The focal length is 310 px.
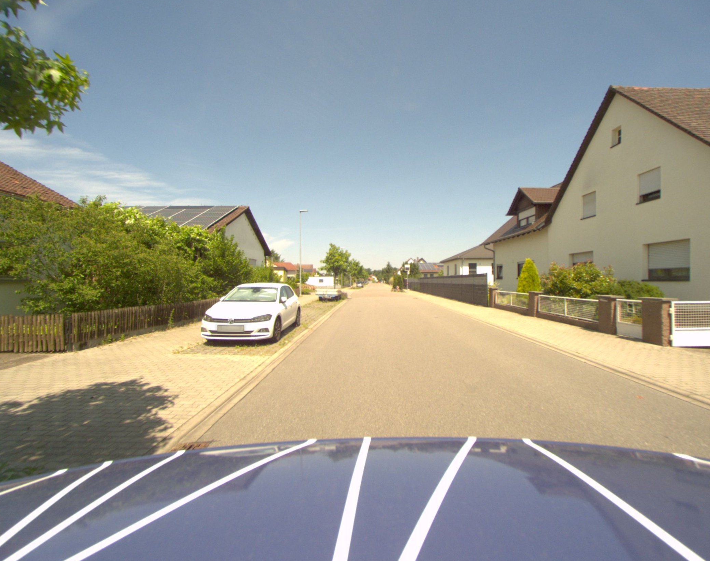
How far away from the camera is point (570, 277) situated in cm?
1107

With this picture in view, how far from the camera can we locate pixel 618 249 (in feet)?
39.3

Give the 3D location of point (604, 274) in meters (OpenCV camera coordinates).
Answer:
(9.26, -0.21, 11.09)

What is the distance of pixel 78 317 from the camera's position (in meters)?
8.29

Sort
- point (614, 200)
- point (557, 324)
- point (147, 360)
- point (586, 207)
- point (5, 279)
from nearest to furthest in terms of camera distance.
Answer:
1. point (147, 360)
2. point (5, 279)
3. point (557, 324)
4. point (614, 200)
5. point (586, 207)

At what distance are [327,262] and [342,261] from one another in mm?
1347

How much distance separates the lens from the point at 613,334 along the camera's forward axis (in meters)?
7.84

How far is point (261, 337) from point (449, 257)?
128 ft

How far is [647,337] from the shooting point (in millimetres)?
6764

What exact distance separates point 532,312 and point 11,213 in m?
16.0

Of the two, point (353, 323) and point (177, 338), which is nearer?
point (177, 338)

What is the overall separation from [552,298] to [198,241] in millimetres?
15260

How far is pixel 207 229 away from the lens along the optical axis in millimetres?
18338

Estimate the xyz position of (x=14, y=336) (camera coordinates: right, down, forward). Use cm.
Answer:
(-728, 121, 699)

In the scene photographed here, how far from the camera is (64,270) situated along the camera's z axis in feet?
26.1

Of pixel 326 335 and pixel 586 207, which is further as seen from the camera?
pixel 586 207

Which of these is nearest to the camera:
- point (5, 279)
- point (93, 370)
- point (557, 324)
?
point (93, 370)

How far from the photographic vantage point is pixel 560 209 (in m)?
15.5

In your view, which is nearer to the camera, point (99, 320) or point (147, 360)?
point (147, 360)

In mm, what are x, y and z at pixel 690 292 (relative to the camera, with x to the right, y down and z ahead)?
(10601, 397, 9318)

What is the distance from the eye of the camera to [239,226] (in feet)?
73.3

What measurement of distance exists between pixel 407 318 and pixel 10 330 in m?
10.7

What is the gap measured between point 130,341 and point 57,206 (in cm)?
463
